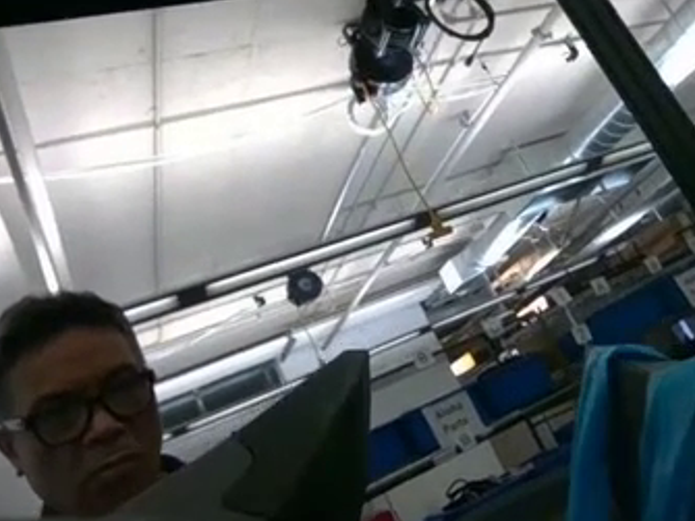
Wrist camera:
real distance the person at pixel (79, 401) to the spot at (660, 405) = 2.3 ft
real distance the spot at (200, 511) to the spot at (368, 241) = 10.9 ft
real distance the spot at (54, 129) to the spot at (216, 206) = 3.8 ft
